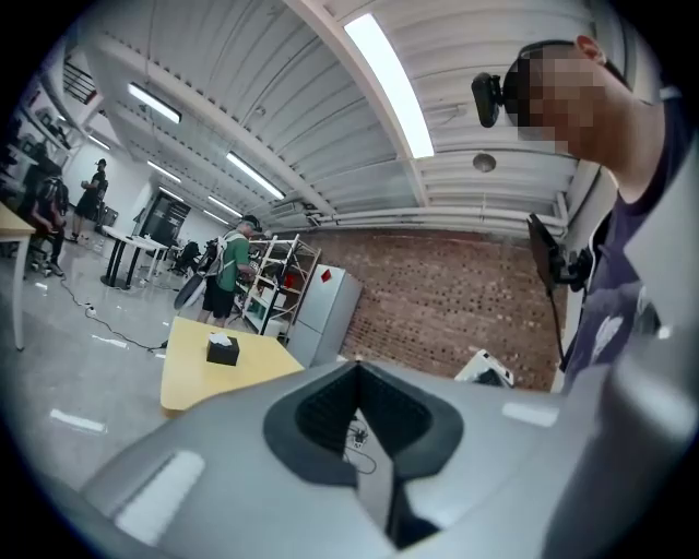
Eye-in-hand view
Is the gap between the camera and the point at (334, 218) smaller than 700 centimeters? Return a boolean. True
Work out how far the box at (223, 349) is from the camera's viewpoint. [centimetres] Approximately 49 centimeters.
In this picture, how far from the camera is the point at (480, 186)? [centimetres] Approximately 156 centimeters.
